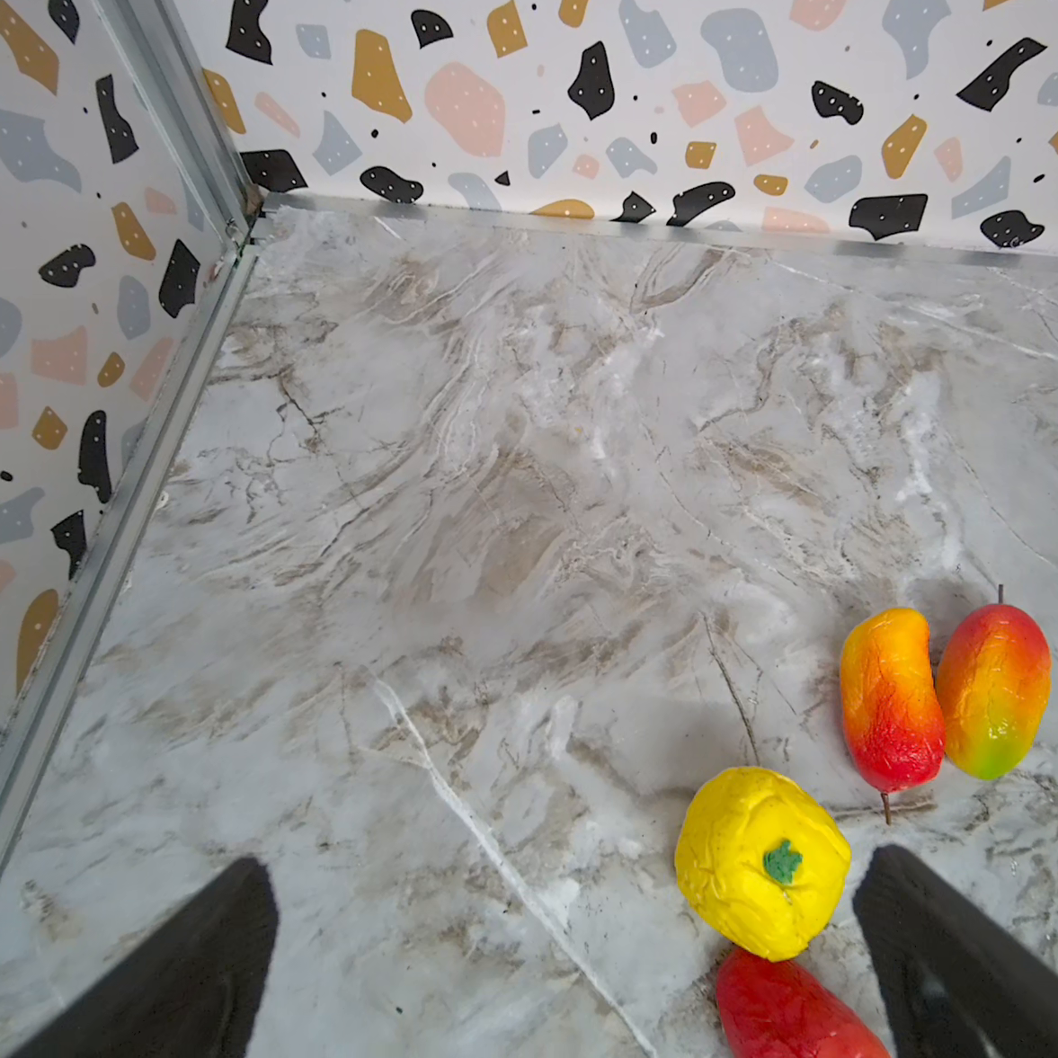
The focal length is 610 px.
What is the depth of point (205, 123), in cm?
43.8
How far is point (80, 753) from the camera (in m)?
0.301
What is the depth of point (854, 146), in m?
0.444
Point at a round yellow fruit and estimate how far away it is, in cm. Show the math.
Position in the image: (766, 853)
Opposite edges: (710, 923), (811, 797)
Apparent size = √((811 − 710)² + (923 − 797)²) = 161 px
Physical size ≈ 6.0 cm
Distance = focal length × physical size ÷ apparent size = 610 × 6.0 ÷ 161 = 22.7 cm
